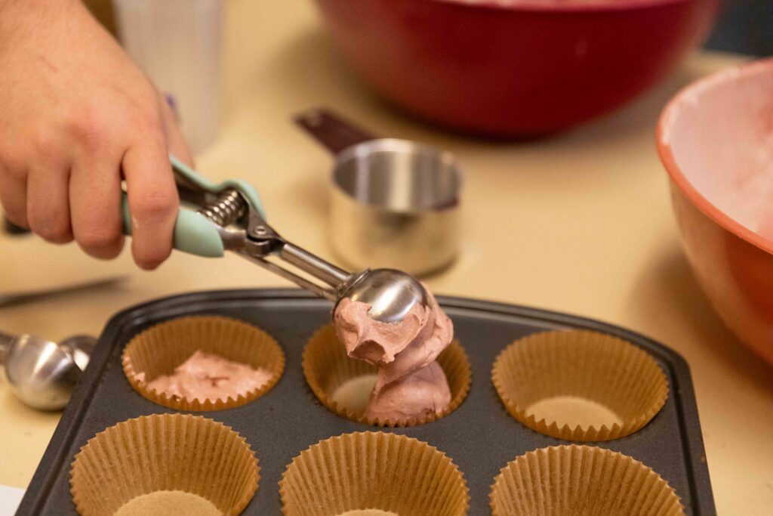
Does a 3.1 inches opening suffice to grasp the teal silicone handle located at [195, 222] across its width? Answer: Yes
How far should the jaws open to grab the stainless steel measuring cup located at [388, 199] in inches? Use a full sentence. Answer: The stainless steel measuring cup located at [388, 199] has a width of 2.9 inches.
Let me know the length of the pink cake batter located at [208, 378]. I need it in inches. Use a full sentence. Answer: In real life, the pink cake batter located at [208, 378] is about 2.1 inches long.
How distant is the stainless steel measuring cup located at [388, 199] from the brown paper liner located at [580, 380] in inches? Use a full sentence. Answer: The 3D distance between the brown paper liner located at [580, 380] and the stainless steel measuring cup located at [388, 199] comes to 6.7 inches.
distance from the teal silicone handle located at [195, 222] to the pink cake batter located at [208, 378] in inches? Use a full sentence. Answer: The pink cake batter located at [208, 378] lies at a distance from the teal silicone handle located at [195, 222] of about 2.6 inches.
